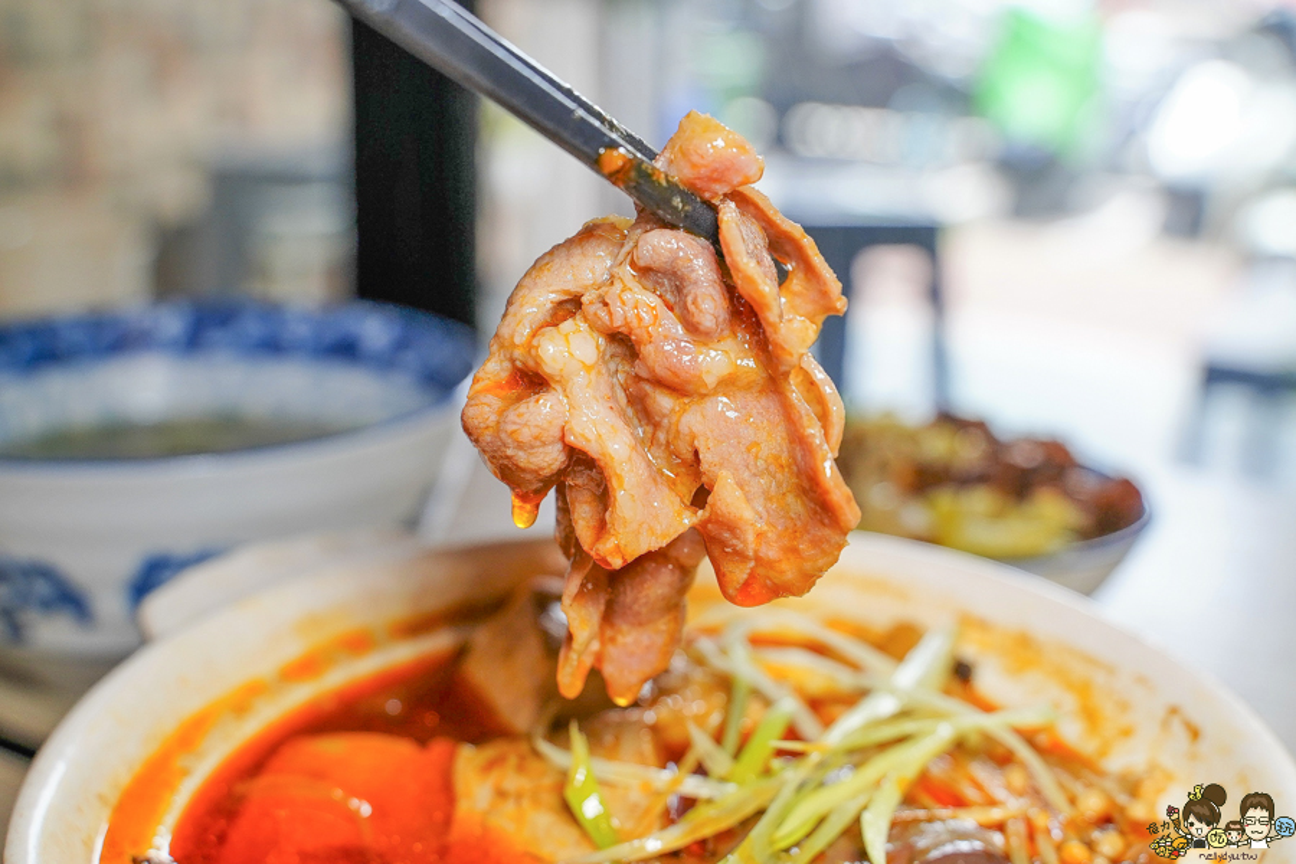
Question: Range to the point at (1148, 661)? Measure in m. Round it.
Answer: 0.27 m

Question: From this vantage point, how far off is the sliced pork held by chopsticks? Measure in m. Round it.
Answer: 0.22 m

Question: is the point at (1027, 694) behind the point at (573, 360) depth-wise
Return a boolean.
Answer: True

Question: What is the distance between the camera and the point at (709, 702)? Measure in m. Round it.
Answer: 0.29 m

